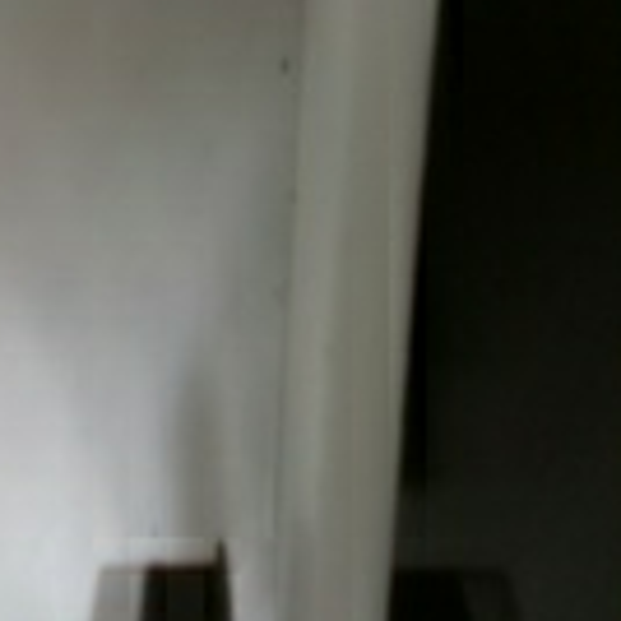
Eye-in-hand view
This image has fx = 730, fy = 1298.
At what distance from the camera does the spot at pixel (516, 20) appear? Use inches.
Roughly 4.2 inches.
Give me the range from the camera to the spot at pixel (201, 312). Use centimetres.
About 10.9 centimetres.
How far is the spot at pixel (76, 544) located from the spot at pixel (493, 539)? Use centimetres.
About 6.8 centimetres, straight-line.
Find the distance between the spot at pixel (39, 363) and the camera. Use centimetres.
10.8 centimetres or so.
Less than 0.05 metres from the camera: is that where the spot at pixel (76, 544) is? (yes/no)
no
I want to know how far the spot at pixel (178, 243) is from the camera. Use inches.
Estimated at 4.2 inches.
